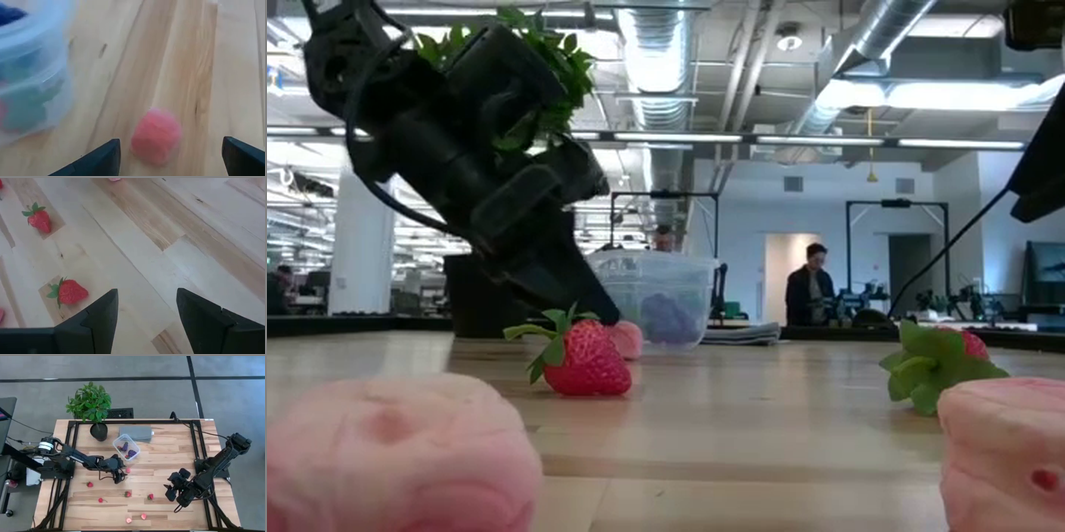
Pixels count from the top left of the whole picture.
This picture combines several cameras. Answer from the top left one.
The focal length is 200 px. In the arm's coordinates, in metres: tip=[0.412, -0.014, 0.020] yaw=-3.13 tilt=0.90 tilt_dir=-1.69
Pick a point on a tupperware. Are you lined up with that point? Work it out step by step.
Tupperware: at (7, 73)
Spot straight below the gripper: (167, 151)
Gap right in the picture ≈ -0.066 m
Gap up in the picture ≈ 0.004 m
Picture right, in the arm's axes = (cos(yaw), sin(yaw)) = (cos(-3.13), sin(-3.13)) = (-1.000, -0.012)
Picture up, in the arm's axes = (-sin(yaw), cos(yaw)) = (0.012, -1.000)
Move = gap right * picture right + gap up * picture up = -0.066 * (-1.000, -0.012) + 0.004 * (0.012, -1.000) = (0.066, -0.003) m
Goal = tip + move = (0.412, -0.014) + (0.066, -0.003) = (0.478, -0.017) m
Length of the move = sqrt(0.066^2 + (-0.003)^2) = 0.066 m
Lined up (within 0.02 m)? 0.066 >= 0.02, so no
